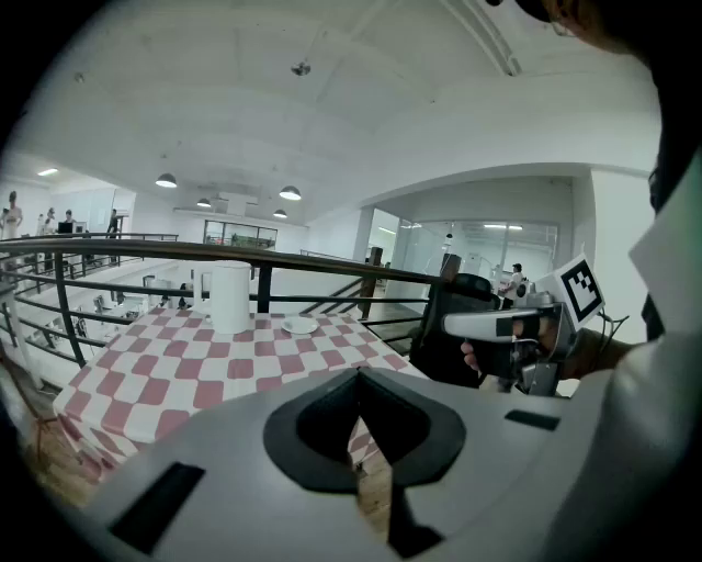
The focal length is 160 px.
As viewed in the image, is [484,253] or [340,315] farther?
[484,253]

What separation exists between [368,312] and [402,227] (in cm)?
282.7

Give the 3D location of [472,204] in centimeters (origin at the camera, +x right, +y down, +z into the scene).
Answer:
(207.8, -139.3, 239.4)

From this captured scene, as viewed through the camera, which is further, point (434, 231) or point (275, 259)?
point (434, 231)

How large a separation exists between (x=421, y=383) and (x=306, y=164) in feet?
16.300

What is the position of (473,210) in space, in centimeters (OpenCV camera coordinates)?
(222.7, -137.6, 255.9)

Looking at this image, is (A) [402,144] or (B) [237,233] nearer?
(A) [402,144]

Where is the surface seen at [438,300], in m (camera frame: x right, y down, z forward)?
(0.713, 0.139, 1.314)

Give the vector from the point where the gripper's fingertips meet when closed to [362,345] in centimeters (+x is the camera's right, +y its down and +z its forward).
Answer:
(2.6, 18.6, 51.3)

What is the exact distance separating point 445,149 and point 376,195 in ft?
4.472

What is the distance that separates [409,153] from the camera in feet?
6.294

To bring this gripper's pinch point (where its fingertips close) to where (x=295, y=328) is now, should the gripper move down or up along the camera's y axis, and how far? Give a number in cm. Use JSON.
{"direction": "down", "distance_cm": 12.8}

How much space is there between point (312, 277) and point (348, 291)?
2.187 ft

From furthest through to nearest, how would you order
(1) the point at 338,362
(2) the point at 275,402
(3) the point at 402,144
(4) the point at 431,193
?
(4) the point at 431,193 > (3) the point at 402,144 > (1) the point at 338,362 > (2) the point at 275,402

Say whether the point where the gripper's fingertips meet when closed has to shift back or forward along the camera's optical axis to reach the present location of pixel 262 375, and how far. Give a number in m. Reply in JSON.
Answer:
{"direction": "forward", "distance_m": 0.253}

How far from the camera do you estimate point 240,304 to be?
509 millimetres

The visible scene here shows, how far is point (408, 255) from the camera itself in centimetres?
471.3

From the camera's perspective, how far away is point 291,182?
4561 mm

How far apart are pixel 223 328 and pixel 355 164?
12.676 feet

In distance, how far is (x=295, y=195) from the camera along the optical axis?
351.2 centimetres

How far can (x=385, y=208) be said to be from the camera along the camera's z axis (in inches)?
144.23

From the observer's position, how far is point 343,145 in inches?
116.40

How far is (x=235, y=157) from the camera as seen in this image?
316.0 cm

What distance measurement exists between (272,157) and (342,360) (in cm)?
491.4

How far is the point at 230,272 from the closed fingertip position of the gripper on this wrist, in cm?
54.2

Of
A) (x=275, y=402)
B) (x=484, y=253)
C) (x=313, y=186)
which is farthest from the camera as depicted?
(x=313, y=186)

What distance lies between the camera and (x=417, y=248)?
4.472m
